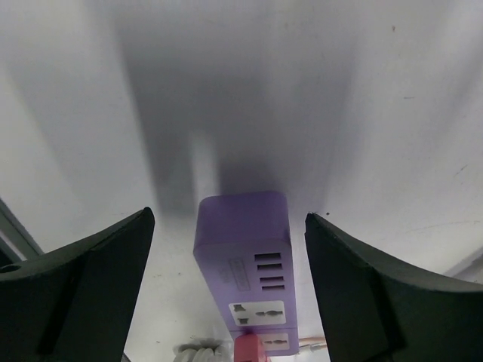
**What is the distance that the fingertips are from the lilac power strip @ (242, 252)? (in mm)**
20

